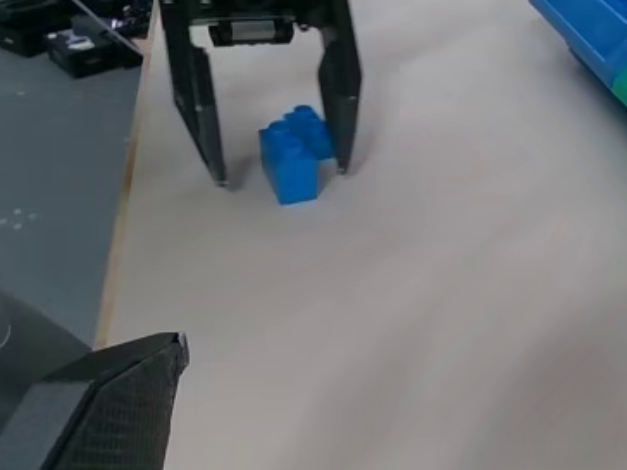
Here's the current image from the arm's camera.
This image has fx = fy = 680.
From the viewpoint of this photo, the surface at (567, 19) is 353 millimeters away.
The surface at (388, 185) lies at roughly 296 millimeters from the camera.
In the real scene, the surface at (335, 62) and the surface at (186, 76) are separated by 61 millimeters, point to point.
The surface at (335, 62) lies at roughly 294 millimeters from the camera.
